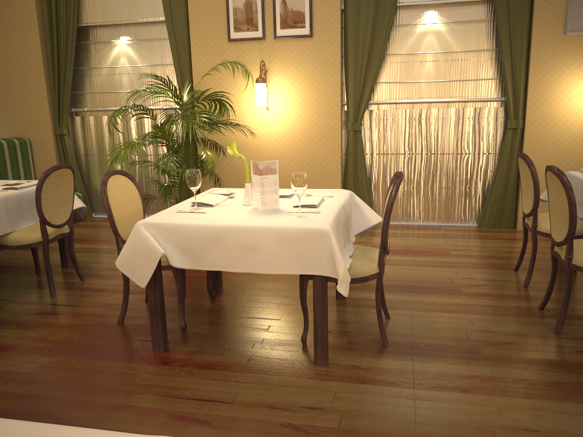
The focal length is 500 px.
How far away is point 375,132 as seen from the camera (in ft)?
18.1

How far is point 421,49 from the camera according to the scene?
5284mm

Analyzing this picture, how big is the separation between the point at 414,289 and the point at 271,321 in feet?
3.73

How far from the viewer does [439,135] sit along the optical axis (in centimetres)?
540

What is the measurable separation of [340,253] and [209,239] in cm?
66

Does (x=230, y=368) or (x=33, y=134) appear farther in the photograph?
(x=33, y=134)

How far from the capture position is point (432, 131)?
540 cm

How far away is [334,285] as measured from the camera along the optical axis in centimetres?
379

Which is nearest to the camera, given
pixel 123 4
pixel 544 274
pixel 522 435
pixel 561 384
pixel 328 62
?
pixel 522 435

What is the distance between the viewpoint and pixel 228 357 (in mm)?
2738

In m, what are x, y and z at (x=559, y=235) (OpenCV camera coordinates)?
(1.56, 0.10, 2.93)

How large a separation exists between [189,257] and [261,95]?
2981mm

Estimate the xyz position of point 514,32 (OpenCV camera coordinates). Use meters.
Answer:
(2.16, -1.80, 4.88)

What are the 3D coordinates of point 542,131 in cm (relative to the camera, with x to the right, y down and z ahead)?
(249, -86, 500)

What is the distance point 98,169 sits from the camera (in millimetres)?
6328

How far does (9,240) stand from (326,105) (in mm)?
3276

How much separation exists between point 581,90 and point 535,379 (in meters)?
3.52

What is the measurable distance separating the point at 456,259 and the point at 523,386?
6.57 ft

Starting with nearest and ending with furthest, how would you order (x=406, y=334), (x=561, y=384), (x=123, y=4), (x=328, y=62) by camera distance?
(x=561, y=384) < (x=406, y=334) < (x=328, y=62) < (x=123, y=4)

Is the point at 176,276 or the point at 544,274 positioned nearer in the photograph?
the point at 176,276

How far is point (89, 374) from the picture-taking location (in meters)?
2.60

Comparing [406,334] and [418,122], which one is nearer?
[406,334]

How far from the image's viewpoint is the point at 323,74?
5.32m
